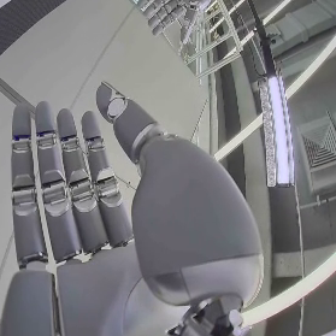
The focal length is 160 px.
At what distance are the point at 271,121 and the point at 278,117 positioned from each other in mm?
35

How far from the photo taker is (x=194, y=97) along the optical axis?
149.1 centimetres

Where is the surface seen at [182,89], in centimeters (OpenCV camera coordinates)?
(14.0, -55.5, 139.2)

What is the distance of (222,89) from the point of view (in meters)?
3.002

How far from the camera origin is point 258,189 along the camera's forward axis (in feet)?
7.278

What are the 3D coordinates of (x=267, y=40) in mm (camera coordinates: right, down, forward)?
(485, -450, 594)

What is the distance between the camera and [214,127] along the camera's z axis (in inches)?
101.35

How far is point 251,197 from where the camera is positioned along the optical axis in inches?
89.61

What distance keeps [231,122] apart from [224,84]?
70.4 centimetres

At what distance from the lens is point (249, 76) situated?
269.1 cm

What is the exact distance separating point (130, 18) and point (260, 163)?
227.2 centimetres

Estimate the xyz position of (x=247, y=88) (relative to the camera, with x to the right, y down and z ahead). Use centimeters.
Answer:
(150.2, -112.4, 270.6)

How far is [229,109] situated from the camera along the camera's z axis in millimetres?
2861

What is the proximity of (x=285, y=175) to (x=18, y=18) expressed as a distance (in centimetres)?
87.0

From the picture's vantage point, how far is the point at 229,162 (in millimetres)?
2571

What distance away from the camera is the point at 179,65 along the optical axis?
137.6 centimetres

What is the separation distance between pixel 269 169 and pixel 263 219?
1.809 meters
